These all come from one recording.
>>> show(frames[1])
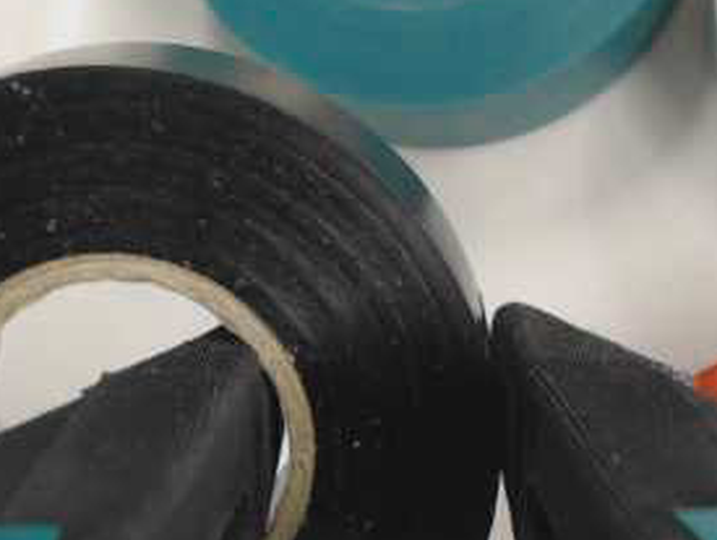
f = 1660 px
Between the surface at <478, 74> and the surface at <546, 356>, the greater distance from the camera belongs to the surface at <478, 74>.
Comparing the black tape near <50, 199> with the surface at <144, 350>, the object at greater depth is the surface at <144, 350>.
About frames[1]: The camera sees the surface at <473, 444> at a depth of 14.5cm.
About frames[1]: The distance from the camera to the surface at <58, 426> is 12.3cm.
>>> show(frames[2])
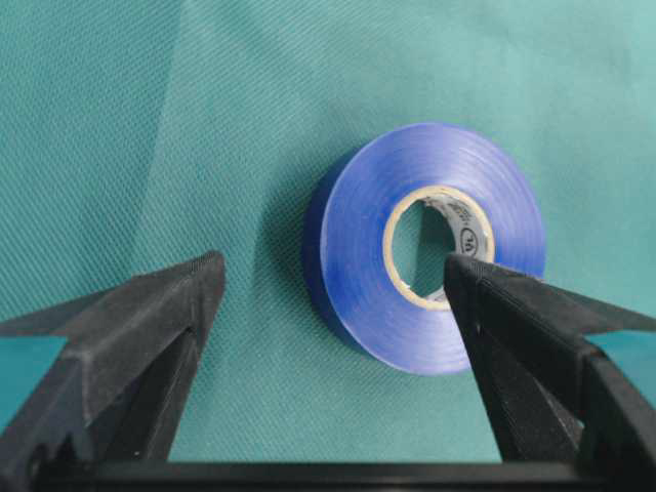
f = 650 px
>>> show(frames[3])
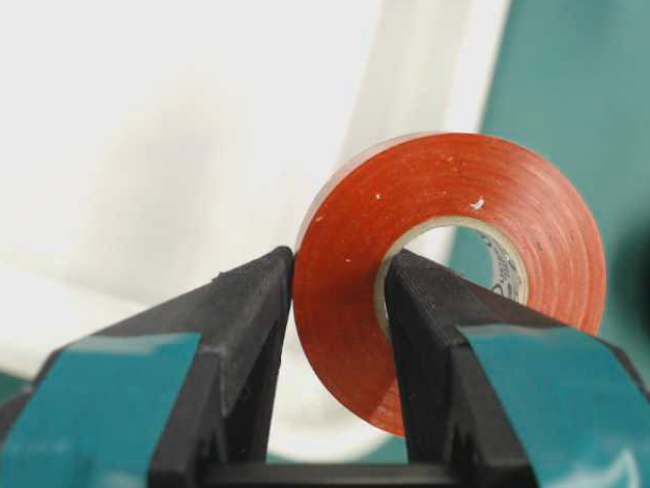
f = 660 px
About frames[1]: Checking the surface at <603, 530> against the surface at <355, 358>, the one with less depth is the surface at <603, 530>.
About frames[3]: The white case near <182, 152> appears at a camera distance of 24.3cm.
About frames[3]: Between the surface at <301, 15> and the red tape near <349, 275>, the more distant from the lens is the surface at <301, 15>.
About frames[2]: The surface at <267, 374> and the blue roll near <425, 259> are 6.2cm apart.
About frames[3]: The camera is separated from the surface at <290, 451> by 19.1cm.
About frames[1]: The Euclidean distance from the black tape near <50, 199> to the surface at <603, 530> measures 5.6cm.
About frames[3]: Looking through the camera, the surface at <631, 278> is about 25.1cm away.
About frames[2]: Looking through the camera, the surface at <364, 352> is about 18.7cm away.
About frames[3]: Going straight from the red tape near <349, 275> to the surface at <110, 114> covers 15.0cm.
